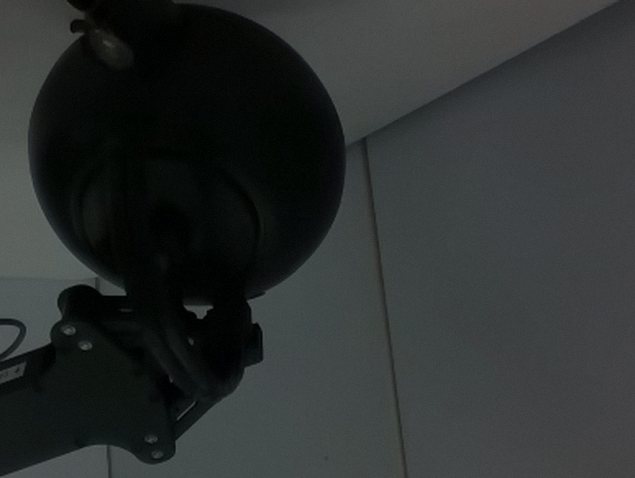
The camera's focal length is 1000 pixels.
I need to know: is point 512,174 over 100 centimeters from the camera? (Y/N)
N
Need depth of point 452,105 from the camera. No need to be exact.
63 centimeters
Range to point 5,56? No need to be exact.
51 centimeters
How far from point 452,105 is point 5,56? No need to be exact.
27 centimeters
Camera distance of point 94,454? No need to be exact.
95 centimeters
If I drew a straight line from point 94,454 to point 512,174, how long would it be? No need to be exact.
55 centimeters
